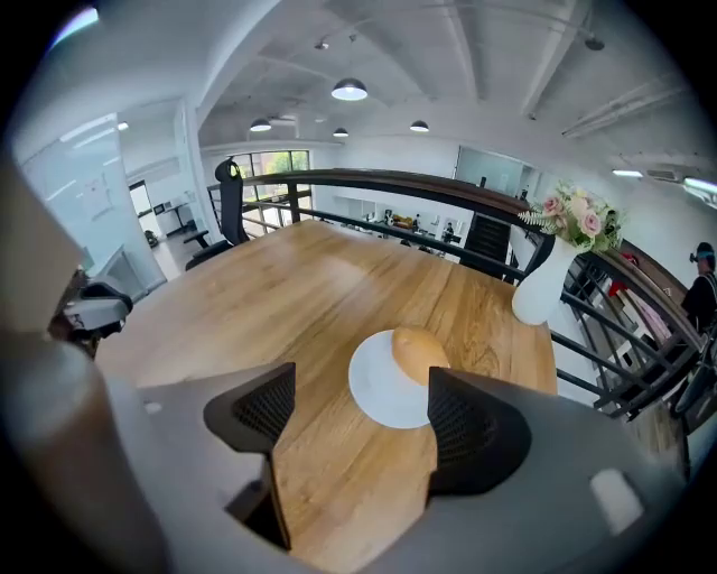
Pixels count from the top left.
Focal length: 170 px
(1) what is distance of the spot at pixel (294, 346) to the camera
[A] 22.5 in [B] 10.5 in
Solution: B
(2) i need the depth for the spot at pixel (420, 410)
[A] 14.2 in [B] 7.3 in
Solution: B
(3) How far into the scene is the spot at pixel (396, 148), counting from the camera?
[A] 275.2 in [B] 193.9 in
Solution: B
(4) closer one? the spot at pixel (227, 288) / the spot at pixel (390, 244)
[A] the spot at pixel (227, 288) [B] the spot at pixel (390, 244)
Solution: A
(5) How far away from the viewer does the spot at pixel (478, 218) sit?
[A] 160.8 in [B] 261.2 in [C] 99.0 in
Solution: A
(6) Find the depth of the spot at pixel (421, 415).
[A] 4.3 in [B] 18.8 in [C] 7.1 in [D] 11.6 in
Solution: C
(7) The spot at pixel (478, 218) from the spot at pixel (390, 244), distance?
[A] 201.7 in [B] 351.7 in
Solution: A
